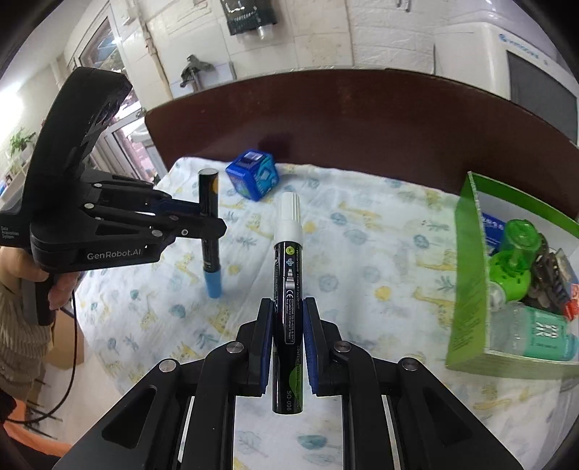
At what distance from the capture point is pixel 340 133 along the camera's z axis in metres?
0.257

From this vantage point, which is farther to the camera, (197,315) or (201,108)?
(201,108)

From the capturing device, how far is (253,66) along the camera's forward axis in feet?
2.051

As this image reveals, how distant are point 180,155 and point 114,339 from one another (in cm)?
38.6

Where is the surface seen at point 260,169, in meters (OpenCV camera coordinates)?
(-0.038, -0.106, 0.286)

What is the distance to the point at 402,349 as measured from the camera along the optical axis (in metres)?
0.151

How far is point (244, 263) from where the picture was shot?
0.774ft

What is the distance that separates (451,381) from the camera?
0.120 metres

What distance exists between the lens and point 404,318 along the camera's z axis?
0.548ft

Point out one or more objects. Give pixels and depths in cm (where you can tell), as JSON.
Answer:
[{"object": "blue cap", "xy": [212, 284], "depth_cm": 20.1}, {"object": "white cap", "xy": [290, 218], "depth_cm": 14.1}, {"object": "open green box", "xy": [470, 275], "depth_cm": 14.6}, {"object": "teal bottle", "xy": [538, 334]}, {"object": "green bottle", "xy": [513, 253]}]

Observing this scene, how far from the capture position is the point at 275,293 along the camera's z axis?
0.394 ft

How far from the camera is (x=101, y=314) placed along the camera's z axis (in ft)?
0.741

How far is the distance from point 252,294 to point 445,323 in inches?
7.25

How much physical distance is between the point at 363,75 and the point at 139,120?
1508 mm

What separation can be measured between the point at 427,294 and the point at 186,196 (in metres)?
0.381

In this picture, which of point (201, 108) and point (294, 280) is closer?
point (294, 280)

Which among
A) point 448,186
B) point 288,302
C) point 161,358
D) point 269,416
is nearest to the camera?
point 288,302

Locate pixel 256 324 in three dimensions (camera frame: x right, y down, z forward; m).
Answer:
(-0.014, 0.033, 0.093)
